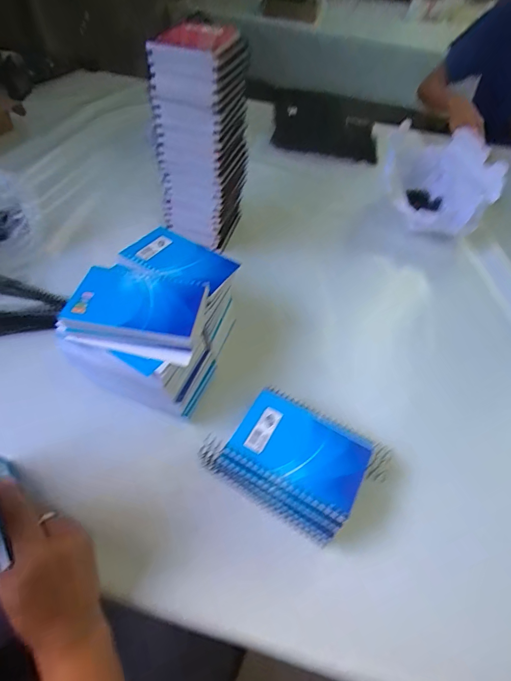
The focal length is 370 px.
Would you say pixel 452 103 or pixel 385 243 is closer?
pixel 385 243

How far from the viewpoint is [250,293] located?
21.80 inches

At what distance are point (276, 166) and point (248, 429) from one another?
2.449 ft

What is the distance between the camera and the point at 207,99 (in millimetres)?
464

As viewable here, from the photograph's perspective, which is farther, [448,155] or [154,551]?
[448,155]

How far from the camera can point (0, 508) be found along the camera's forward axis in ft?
0.963

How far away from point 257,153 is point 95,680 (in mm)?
903

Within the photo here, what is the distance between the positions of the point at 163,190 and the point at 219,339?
263 mm

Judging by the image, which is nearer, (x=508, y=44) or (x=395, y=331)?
(x=395, y=331)

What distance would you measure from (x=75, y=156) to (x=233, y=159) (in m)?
0.411

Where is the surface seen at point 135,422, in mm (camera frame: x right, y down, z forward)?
(-140, 95, 428)

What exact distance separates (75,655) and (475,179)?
2.820 feet

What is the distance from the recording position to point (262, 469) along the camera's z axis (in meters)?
0.354

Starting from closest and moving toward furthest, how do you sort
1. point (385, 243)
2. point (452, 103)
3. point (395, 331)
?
point (395, 331) → point (385, 243) → point (452, 103)

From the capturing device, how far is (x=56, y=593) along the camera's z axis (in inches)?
10.84

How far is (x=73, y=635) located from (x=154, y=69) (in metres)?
0.578

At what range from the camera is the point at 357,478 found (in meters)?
0.358

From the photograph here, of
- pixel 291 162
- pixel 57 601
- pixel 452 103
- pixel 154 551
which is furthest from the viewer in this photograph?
pixel 452 103

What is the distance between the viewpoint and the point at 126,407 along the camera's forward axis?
434 millimetres

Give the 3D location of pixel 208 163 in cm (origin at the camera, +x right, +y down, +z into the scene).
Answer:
(-6.7, -25.1, 52.2)

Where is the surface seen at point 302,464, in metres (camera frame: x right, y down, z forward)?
(0.046, 0.121, 0.359)

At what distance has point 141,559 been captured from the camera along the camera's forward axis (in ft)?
1.141

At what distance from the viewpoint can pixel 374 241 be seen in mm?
715
